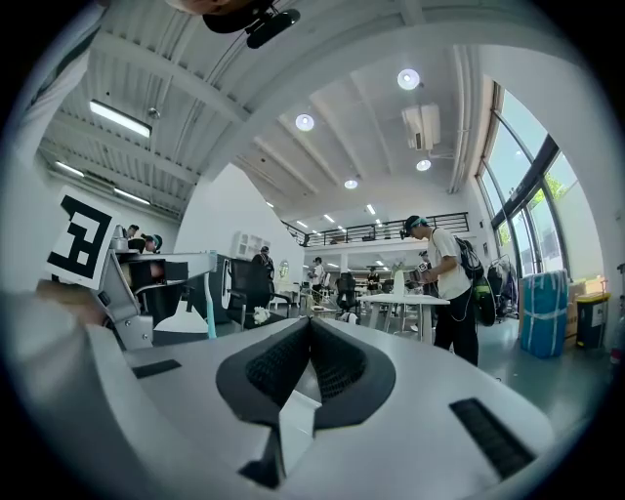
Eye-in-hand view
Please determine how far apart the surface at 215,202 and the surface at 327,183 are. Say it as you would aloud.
five hundred twenty-one centimetres
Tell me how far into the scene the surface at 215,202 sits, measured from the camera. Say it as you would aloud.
two hundred seventy-two centimetres
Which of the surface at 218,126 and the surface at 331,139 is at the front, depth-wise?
the surface at 218,126
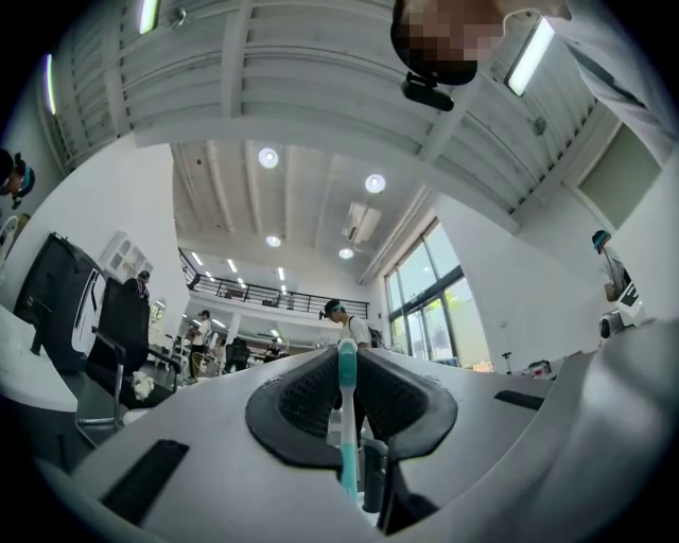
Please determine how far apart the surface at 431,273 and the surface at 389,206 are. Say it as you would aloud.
two hundred forty-nine centimetres
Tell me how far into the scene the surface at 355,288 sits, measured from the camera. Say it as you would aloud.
six hundred fifty-nine centimetres
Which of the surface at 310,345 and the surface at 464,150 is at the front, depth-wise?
the surface at 464,150
